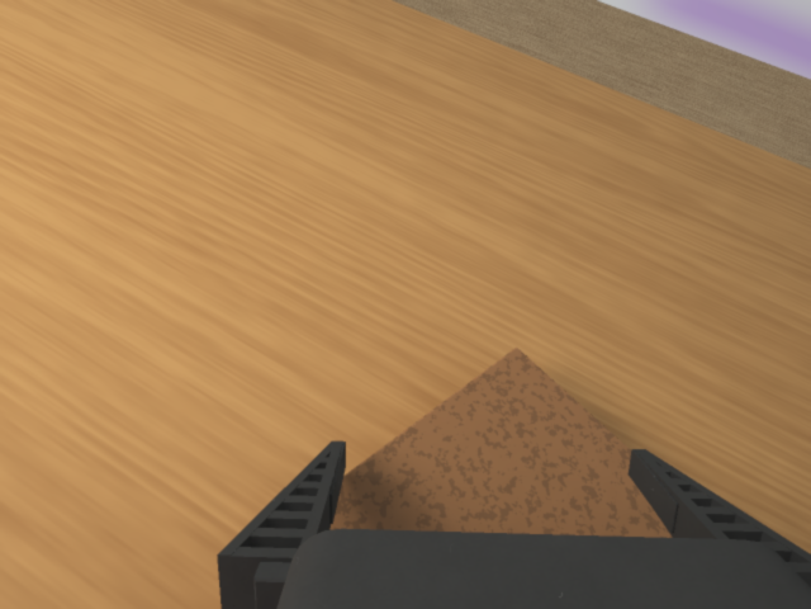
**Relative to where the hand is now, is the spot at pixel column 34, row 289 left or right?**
left

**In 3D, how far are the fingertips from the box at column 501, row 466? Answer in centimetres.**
2.0 centimetres

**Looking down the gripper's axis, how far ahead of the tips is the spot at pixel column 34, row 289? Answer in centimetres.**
7.2 centimetres

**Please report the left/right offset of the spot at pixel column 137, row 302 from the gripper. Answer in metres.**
left by 0.161 metres

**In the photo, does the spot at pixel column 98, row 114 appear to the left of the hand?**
yes

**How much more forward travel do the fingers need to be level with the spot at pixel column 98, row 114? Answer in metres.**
0.198 metres

